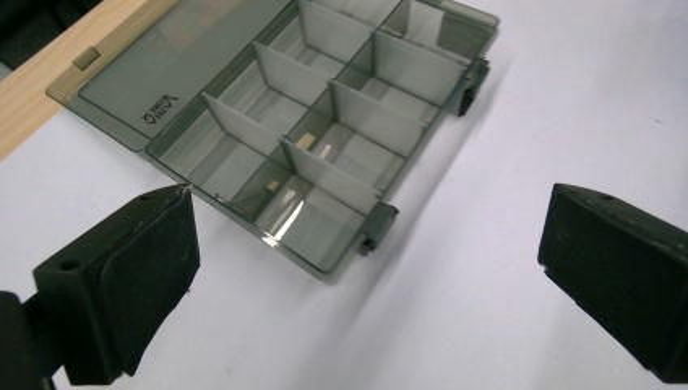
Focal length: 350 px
Input: Which one is closer up, the point at 458,251 or the box at 325,138?
Output: The point at 458,251
Input: Which one is closer up, the point at 596,78 or the point at 602,262?
Output: The point at 602,262
Input: Which one is closer up, the point at 607,15 or the point at 28,254?
Output: The point at 28,254
Input: What's the camera depth reading for the point at 132,189?
Output: 235 mm
